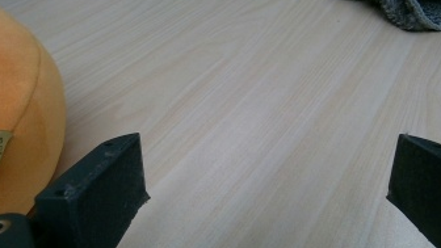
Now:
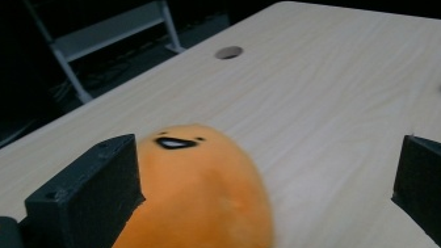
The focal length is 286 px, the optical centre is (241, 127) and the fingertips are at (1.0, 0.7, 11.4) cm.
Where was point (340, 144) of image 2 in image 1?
[204, 47]
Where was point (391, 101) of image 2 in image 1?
[271, 4]
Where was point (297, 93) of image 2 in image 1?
[169, 2]
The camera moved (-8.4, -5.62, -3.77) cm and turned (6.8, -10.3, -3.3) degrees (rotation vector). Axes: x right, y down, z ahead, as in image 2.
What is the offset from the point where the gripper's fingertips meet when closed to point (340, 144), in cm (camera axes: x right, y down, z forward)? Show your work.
In image 1: (204, 47)
Lens distortion: small
With the camera's turn undone = (204, 47) rotated by (-6.8, 10.3, 3.3) degrees = (260, 83)
Parallax in x = 260 - 340 = -80 px
Pixels from centre = 260 - 241 = 19 px
Depth = (focal length · move right - pixels from centre · move ahead) / parallax = (286 · (-8.4) - 19 · (-3.77)) / (-80) = (-2402.4 - (-71.63)) / (-80) = -2330.77 / (-80) = 29.1 cm
Right of the camera = (x - centre x) · depth / focal length = (340 - 241) · 29.1 / 286 = 10.1 cm
Down from the camera = (y - centre y) · depth / focal length = (144 - 127) · 29.1 / 286 = 1.7 cm
From the fingertips = (right, down, depth) - fingertips = (10.1, 1.7, 29.1) - (1.0, 0.7, 11.4) = (9.1, 1.0, 17.7) cm
Would closing now pinch that exact spot? no
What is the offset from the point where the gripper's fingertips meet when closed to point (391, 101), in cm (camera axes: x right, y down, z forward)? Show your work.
In image 1: (271, 4)
Lens distortion: small
With the camera's turn undone = (271, 4) rotated by (-6.8, 10.3, 3.3) degrees = (328, 42)
Parallax in x = 328 - 391 = -63 px
Pixels from centre = 328 - 241 = 87 px
Depth = (focal length · move right - pixels from centre · move ahead) / parallax = (286 · (-8.4) - 87 · (-3.77)) / (-63) = (-2402.4 - (-327.99)) / (-63) = -2074.41 / (-63) = 32.9 cm
Right of the camera = (x - centre x) · depth / focal length = (391 - 241) · 32.9 / 286 = 17.3 cm
Down from the camera = (y - centre y) · depth / focal length = (101 - 127) · 32.9 / 286 = -3.0 cm
From the fingertips = (right, down, depth) - fingertips = (17.3, -3.0, 32.9) - (1.0, 0.7, 11.4) = (16.3, -3.7, 21.5) cm
Would closing now pinch that exact spot? no
